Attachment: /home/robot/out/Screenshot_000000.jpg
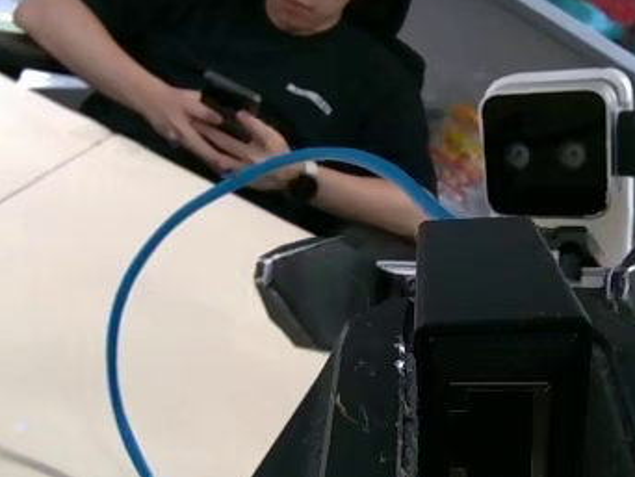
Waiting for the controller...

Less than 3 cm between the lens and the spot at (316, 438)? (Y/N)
N

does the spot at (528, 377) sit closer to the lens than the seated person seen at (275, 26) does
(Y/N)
Y

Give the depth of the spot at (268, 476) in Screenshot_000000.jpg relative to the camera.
6.6 cm

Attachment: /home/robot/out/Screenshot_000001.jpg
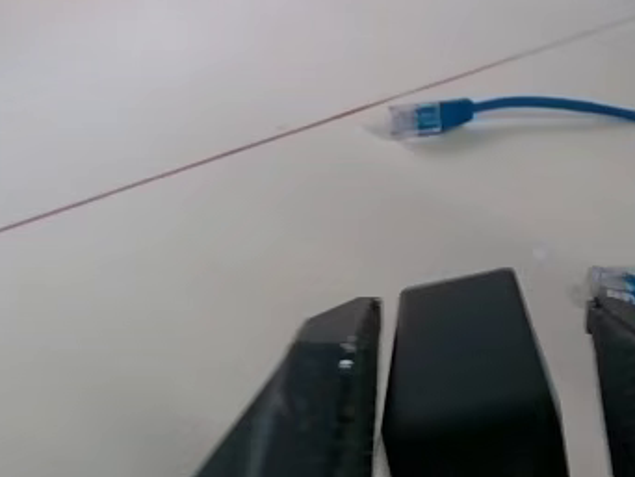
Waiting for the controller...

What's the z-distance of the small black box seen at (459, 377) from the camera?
7.6 cm

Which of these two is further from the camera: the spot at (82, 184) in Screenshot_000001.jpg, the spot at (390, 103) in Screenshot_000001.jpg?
the spot at (390, 103) in Screenshot_000001.jpg

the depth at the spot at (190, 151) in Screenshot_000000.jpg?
104.5 cm

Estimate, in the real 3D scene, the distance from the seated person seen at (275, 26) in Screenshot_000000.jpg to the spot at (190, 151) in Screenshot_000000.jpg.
23.9 cm

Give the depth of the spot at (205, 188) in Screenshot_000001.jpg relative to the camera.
23.9 cm

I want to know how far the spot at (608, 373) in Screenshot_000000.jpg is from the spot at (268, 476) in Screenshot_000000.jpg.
3.5 cm

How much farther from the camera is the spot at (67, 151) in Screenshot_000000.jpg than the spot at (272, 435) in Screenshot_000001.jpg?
57.2 cm

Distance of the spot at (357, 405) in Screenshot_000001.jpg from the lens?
7.1 cm

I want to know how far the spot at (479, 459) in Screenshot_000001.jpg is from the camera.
7.0 cm

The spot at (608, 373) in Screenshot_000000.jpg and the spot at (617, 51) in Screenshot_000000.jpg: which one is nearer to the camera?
the spot at (608, 373) in Screenshot_000000.jpg

